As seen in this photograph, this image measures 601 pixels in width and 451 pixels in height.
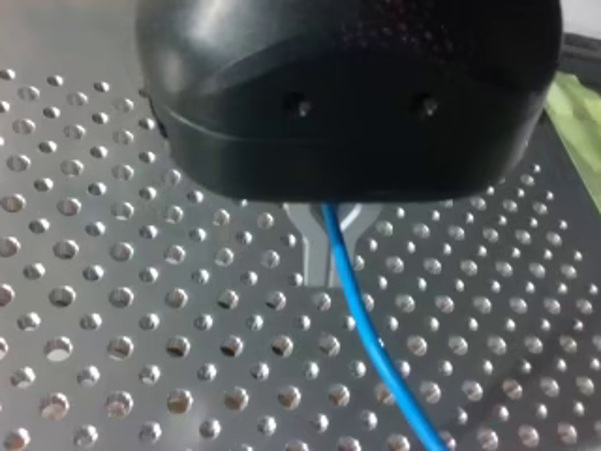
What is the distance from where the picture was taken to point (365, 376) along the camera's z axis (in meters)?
0.22

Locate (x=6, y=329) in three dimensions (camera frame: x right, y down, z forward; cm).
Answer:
(-9.9, 3.5, 19.0)

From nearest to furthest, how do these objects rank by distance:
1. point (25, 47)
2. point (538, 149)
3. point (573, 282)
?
point (25, 47)
point (573, 282)
point (538, 149)

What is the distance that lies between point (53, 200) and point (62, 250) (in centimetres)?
2.2

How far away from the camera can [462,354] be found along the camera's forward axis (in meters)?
0.24

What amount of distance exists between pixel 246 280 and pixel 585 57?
0.35 metres

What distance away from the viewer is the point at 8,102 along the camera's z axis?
0.24 meters

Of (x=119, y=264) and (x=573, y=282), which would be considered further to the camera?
(x=573, y=282)

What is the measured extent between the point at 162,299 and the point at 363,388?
8.4 centimetres

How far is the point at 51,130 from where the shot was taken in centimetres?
24.3

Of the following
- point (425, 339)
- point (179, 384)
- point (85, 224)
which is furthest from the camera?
point (425, 339)

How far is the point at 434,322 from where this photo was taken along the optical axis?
0.823 feet

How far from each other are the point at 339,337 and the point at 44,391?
0.11 metres

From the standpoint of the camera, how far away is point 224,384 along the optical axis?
0.20 meters

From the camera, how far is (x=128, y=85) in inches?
10.71

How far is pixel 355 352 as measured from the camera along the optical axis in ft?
0.75

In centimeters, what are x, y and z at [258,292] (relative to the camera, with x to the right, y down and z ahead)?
(-1.7, 2.7, 22.9)

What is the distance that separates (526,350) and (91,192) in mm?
201

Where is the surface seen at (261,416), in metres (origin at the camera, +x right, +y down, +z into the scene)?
(-0.014, 0.068, 0.201)

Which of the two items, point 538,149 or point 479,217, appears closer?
point 479,217

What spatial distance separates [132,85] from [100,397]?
0.15 m

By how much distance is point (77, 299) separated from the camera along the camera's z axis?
0.20 meters

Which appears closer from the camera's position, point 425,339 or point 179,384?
point 179,384
